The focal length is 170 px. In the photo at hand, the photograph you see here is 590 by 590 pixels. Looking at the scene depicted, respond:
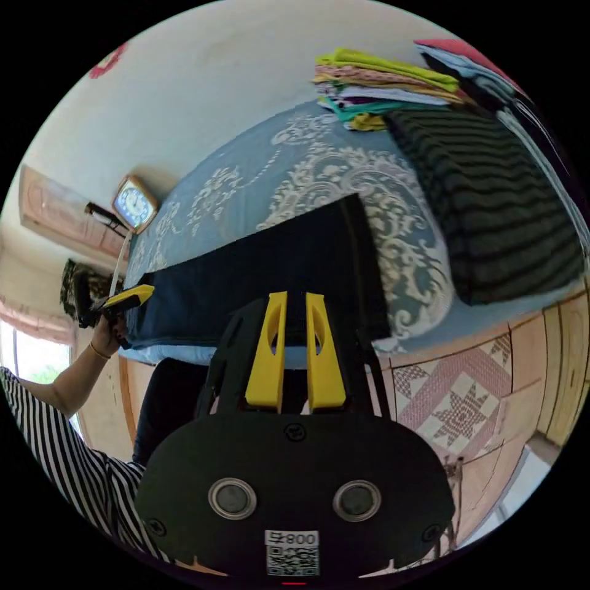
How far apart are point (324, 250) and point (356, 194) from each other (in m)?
0.118

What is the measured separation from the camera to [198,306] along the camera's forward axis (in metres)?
0.344

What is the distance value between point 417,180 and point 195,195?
0.730m

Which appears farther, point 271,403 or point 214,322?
point 214,322

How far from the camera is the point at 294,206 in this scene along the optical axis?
30.5 cm

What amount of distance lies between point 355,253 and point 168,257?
61.7 cm

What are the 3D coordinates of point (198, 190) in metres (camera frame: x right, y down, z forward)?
(-0.402, -0.439, 0.550)

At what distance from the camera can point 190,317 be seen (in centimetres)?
34.9

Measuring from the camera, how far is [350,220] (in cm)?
24.3

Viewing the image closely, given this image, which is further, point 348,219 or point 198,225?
point 198,225

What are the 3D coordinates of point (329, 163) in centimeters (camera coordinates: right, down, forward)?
(6.9, -29.2, 30.2)

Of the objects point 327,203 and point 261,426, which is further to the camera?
point 327,203

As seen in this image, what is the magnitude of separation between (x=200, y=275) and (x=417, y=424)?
93.8 cm

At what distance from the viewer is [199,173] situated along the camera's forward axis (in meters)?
0.613

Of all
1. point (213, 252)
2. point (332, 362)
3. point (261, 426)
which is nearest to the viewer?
point (261, 426)

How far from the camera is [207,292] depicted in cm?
34.2

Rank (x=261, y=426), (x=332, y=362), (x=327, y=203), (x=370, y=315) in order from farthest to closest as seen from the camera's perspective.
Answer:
(x=327, y=203), (x=370, y=315), (x=332, y=362), (x=261, y=426)

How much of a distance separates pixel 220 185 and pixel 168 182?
0.632m

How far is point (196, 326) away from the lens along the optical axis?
33.2 centimetres

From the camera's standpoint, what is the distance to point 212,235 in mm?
399

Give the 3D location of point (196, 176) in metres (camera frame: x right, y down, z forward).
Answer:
(-0.484, -0.583, 0.618)

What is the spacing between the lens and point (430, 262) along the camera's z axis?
18.8 centimetres

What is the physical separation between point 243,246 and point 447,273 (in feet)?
1.151
